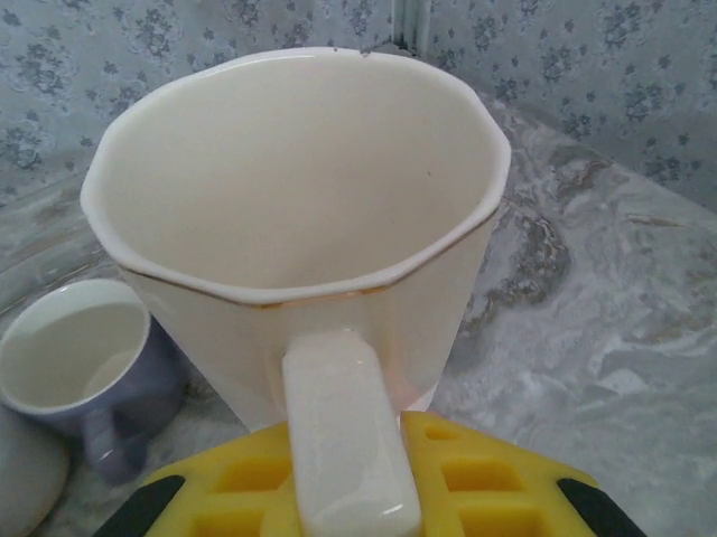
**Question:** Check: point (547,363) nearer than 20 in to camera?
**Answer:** yes

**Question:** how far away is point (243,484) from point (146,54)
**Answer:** 20.9 in

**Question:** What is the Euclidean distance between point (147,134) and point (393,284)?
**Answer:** 2.8 in

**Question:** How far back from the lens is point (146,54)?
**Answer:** 18.6 in

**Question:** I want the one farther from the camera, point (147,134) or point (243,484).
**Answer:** point (147,134)

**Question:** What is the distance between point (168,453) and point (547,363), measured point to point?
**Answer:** 11.1 in

